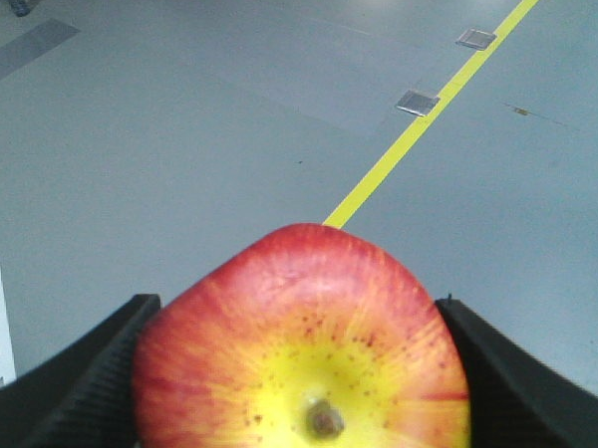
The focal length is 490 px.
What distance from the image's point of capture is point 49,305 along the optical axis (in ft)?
4.492

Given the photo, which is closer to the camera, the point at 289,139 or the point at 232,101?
the point at 289,139

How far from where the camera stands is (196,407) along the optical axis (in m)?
0.092

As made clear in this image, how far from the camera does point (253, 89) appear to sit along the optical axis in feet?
6.200

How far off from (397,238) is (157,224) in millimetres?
716

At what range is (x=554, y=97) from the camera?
1664 mm

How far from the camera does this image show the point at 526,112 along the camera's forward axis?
1632mm

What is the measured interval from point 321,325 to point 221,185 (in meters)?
1.511

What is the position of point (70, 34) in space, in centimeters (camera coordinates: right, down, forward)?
(-106.8, -88.9, 230.1)

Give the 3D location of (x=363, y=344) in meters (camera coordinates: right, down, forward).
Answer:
(0.013, 0.024, 0.100)

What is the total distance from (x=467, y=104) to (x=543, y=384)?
1.754 m

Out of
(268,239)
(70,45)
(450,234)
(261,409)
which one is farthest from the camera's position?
(70,45)

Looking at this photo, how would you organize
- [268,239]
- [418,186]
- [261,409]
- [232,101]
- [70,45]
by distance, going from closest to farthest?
1. [261,409]
2. [268,239]
3. [418,186]
4. [232,101]
5. [70,45]

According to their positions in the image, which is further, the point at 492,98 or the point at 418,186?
the point at 492,98

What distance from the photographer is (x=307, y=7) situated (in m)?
2.236

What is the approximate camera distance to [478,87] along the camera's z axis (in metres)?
1.745

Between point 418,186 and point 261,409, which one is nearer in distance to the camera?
point 261,409

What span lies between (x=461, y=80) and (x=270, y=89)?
0.705m

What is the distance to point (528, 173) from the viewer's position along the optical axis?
4.812ft

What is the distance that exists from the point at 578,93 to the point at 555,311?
0.866 meters

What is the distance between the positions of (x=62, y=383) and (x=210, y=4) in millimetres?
2544

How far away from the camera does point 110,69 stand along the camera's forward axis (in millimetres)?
2088

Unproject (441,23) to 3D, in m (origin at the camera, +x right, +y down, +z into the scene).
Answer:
(0.587, -0.833, 2.028)
